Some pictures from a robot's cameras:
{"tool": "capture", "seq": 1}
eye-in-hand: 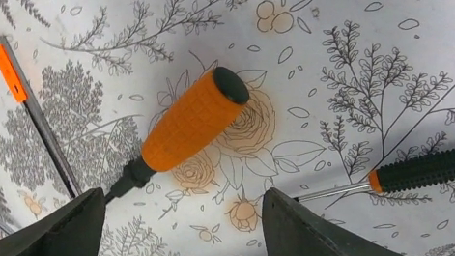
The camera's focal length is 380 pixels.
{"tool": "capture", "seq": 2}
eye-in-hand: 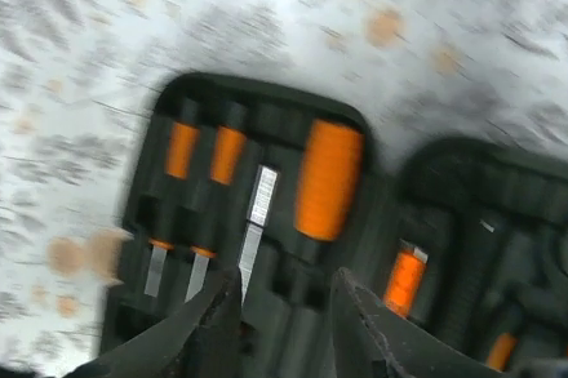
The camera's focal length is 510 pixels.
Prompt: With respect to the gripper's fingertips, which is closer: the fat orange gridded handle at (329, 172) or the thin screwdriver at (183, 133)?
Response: the fat orange gridded handle

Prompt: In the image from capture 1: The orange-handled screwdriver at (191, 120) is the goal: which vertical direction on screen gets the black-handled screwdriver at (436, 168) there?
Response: up

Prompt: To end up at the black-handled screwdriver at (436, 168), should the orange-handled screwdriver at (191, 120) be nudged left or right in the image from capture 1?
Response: right

